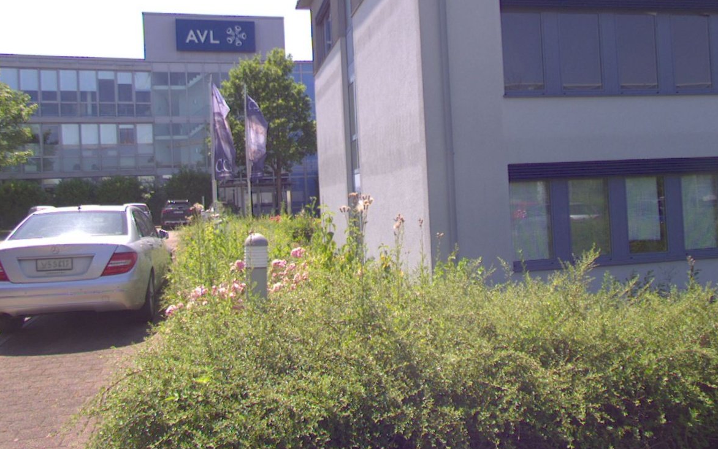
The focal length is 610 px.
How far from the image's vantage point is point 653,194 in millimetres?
12265

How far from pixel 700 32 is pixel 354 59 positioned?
8192 mm

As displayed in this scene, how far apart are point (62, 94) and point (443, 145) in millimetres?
43607

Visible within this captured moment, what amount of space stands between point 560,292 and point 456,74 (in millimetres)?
4407

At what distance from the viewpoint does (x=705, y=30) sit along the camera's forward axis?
12481 mm

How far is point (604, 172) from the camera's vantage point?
38.9 ft

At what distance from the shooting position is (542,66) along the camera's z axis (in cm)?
1184

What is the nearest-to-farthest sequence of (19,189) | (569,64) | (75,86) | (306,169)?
(569,64), (19,189), (75,86), (306,169)

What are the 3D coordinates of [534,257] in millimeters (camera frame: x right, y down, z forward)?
(3346, 597, 11803)

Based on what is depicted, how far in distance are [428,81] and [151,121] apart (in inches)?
1392

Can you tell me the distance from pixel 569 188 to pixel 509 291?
2289mm

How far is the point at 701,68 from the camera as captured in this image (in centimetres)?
1256

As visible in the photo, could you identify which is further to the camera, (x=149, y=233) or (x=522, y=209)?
(x=522, y=209)

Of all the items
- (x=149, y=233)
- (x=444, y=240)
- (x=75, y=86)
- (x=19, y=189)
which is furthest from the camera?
(x=75, y=86)

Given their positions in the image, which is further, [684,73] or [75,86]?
[75,86]

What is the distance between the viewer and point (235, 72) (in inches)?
1445

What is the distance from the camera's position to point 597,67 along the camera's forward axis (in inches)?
477

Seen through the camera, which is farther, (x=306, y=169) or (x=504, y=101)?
(x=306, y=169)

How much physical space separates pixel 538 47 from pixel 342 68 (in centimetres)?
788

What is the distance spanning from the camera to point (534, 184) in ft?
38.6

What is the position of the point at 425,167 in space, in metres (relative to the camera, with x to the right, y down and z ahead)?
(1.22, -1.02, 11.24)

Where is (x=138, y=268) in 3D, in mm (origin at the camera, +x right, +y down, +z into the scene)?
(-2485, 475, 6887)

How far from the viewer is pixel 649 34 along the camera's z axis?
40.5 ft
